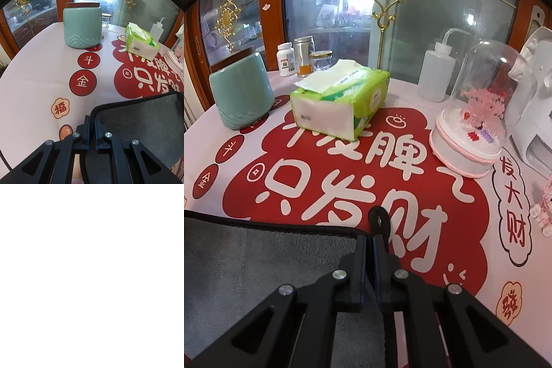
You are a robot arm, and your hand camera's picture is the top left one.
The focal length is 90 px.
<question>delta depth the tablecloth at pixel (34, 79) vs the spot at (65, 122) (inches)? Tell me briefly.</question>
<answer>1.5 inches more distance.</answer>
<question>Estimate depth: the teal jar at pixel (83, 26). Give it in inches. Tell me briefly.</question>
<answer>Depth: 6.5 inches.</answer>
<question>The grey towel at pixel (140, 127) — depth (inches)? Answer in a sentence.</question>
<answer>The depth is 5.3 inches.</answer>
